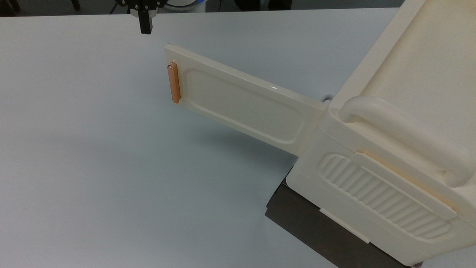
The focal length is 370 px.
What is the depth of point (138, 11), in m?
0.54
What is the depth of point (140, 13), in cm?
53.9
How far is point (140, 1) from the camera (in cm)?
53.5
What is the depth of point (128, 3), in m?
0.53
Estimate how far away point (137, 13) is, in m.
0.54
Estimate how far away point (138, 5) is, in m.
0.53
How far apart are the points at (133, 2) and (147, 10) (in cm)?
2.3
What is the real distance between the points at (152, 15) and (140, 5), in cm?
2.3
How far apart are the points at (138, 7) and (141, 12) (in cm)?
0.8
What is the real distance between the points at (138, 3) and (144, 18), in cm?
2.5
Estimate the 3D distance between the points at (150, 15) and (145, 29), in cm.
2.3
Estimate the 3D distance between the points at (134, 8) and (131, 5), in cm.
0.9
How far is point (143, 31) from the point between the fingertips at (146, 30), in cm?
1.2
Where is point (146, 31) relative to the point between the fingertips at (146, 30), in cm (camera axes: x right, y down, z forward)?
0.2, 0.5, -1.0
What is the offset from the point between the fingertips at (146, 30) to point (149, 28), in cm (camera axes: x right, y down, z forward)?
0.6, 0.1, -1.0
